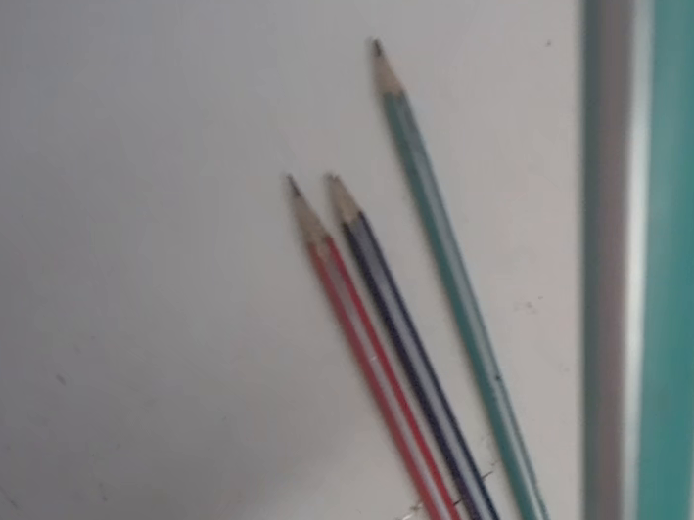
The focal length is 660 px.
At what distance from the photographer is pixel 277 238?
19.8 cm

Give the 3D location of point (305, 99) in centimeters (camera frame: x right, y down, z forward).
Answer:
(-0.8, -4.1, 20.9)

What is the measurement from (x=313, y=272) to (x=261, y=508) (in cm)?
6.0

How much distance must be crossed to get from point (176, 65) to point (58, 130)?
0.033 meters

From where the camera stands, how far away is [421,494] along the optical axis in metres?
0.177

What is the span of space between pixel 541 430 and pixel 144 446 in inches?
3.98

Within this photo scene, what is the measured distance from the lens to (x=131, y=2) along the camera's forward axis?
0.217m

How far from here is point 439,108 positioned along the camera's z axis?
0.679 ft

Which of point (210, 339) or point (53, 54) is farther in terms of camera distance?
point (53, 54)

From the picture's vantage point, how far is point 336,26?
0.214 meters

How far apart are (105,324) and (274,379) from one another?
0.135ft

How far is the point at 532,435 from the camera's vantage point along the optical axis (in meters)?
0.180

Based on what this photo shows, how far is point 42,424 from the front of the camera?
7.40 inches

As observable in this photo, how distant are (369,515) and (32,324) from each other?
3.59 inches

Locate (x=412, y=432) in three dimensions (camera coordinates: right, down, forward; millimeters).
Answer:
(18, 45, 180)

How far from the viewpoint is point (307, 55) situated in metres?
0.212

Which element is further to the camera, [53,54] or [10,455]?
[53,54]

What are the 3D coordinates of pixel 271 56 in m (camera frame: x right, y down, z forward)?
(-0.017, -0.052, 0.212)

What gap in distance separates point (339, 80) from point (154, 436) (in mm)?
104

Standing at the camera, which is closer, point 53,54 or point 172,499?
point 172,499

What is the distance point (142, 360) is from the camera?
191 mm
